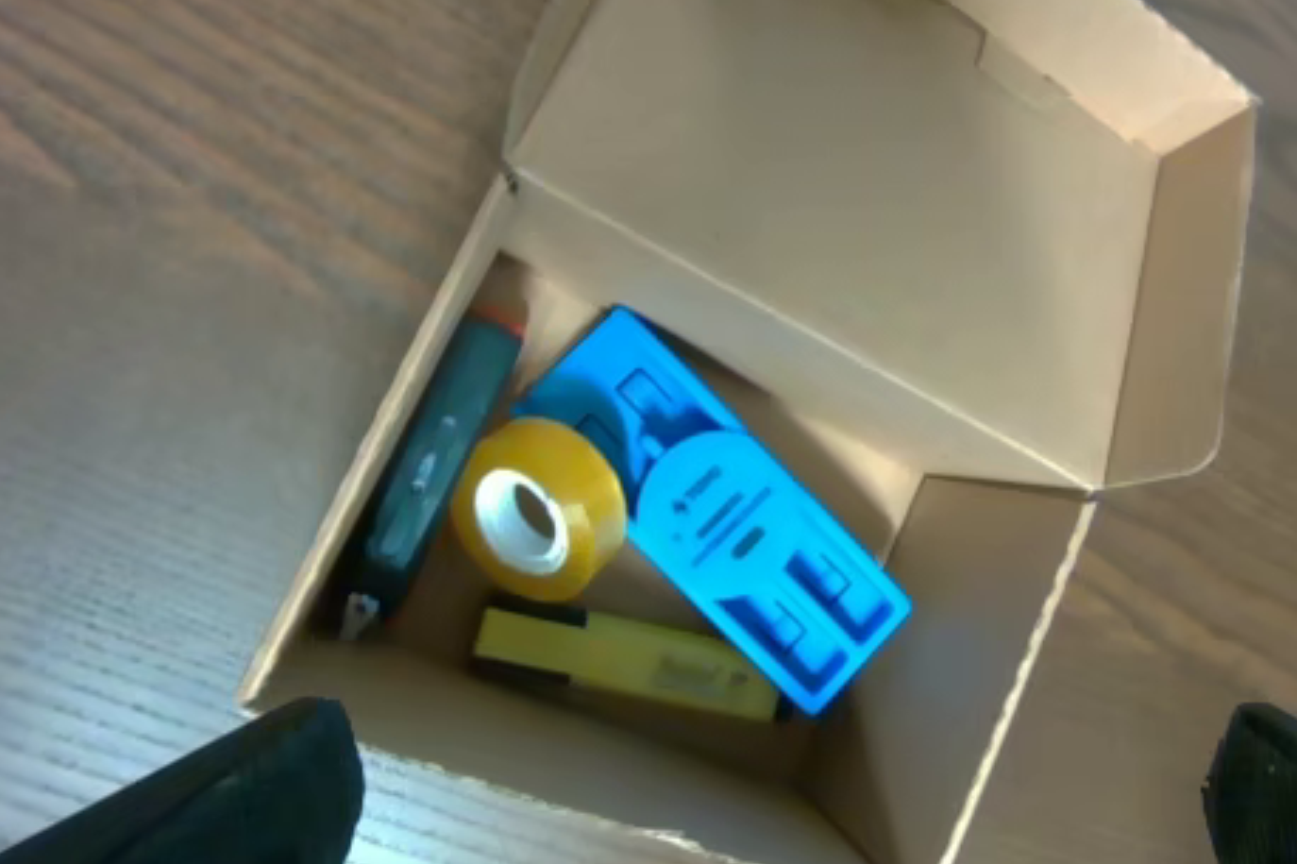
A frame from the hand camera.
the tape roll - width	2 inches.
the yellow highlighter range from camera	12 inches.
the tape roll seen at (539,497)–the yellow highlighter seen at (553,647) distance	2 inches.
